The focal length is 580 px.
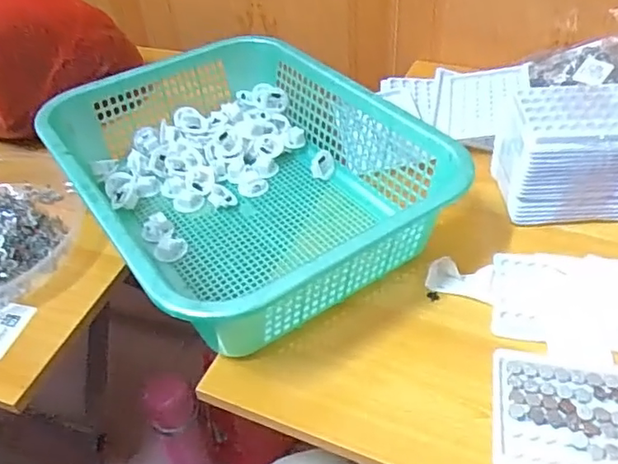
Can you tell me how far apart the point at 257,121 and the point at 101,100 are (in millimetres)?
180

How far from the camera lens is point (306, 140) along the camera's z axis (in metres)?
0.693

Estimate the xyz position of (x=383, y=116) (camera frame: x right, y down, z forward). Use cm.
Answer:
(7.5, -11.7, 58.3)

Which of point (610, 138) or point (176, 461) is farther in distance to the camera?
point (176, 461)

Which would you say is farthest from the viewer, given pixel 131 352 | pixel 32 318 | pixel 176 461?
pixel 131 352

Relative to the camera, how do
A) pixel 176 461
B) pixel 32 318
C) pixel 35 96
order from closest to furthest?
pixel 32 318
pixel 35 96
pixel 176 461

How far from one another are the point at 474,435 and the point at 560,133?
0.919ft

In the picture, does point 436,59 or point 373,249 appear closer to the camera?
point 373,249

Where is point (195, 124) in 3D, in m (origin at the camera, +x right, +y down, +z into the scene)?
(-0.137, -0.129, 0.695)

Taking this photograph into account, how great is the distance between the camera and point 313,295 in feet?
1.566

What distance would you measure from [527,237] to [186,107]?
421 millimetres

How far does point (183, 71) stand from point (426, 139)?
0.332 m

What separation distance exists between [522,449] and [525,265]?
0.185 m

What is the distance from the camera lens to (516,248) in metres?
0.570

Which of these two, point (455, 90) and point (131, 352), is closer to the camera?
point (455, 90)

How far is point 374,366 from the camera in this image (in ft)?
1.559

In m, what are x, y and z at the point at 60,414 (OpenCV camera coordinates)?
(-0.382, 0.281, 0.886)

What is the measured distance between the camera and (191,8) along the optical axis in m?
0.982

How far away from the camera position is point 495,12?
0.770 meters

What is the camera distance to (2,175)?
2.239 feet

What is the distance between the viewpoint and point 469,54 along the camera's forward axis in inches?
32.05

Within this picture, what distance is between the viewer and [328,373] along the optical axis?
470 millimetres

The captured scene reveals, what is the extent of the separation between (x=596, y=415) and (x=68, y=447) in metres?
0.810
